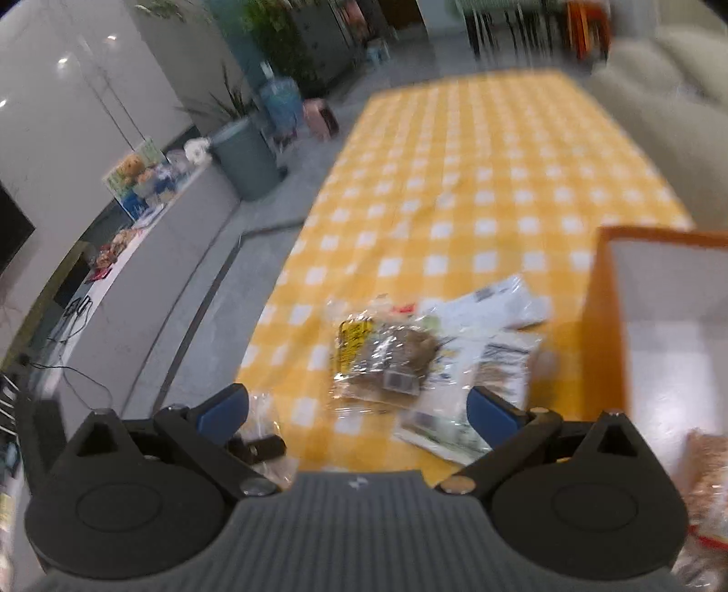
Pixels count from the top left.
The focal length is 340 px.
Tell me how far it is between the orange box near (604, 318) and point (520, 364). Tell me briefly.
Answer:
Approximately 7.4cm.
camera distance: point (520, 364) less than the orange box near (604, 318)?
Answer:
no
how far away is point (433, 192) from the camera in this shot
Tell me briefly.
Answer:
Roughly 46.6cm.
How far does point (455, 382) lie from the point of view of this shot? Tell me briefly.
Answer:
About 24.2cm.
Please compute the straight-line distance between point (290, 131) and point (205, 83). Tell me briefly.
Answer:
~71.2cm
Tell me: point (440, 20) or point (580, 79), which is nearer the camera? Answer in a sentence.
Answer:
The closer one is point (580, 79).
